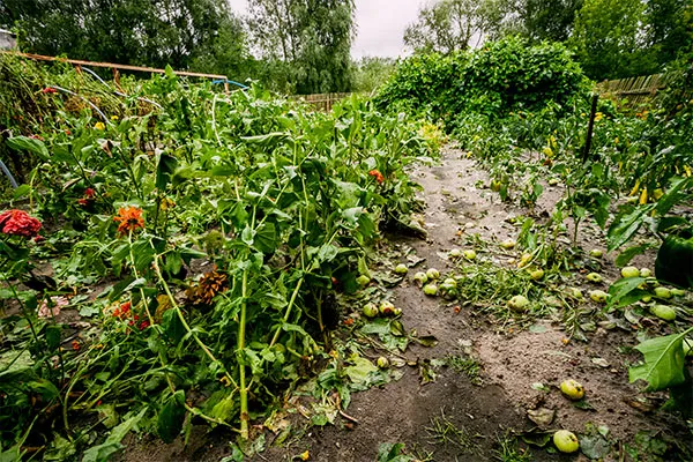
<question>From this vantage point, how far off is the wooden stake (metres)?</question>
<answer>3.35</answer>
